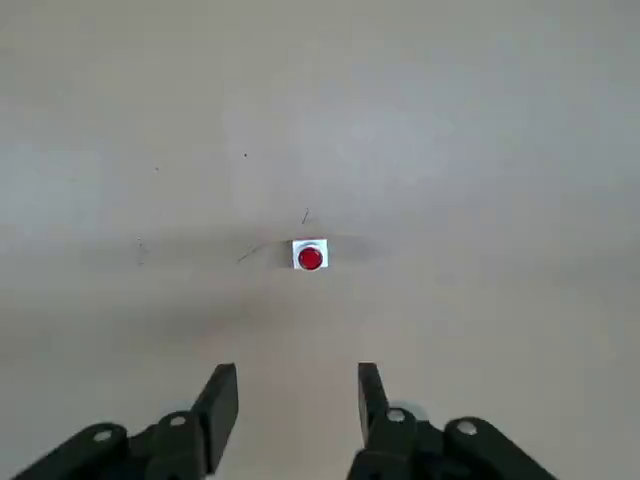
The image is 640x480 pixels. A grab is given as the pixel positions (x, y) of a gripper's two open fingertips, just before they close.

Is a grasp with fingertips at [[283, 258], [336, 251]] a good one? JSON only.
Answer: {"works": true}

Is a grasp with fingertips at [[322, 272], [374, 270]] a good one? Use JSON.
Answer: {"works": false, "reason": "finger_hits_object"}

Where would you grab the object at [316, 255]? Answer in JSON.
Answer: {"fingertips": [[283, 255], [336, 252]]}

